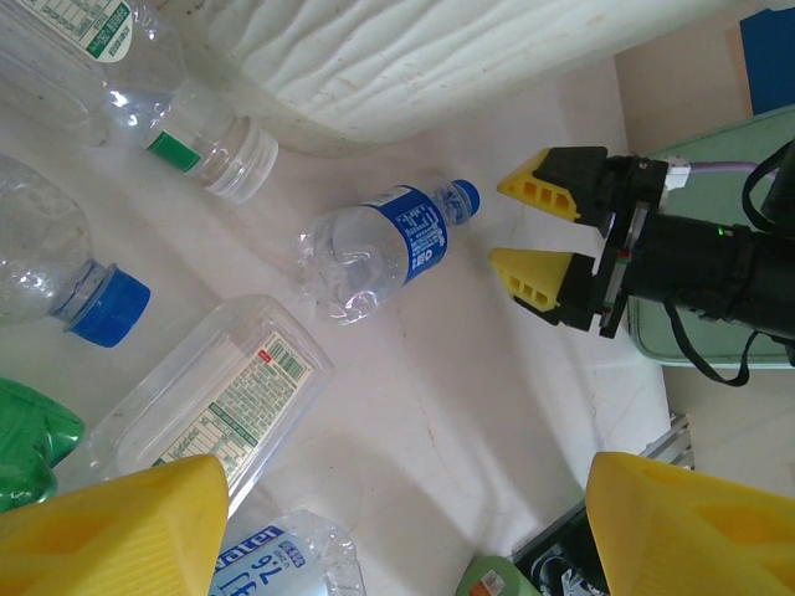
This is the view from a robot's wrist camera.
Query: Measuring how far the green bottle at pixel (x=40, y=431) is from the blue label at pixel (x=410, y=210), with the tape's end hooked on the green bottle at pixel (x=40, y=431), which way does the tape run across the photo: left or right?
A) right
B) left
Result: A
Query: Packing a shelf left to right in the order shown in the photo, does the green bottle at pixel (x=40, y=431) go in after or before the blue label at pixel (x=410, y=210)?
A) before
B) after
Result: A
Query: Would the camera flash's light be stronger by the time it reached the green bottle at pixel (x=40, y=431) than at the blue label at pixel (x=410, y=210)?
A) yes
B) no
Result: A
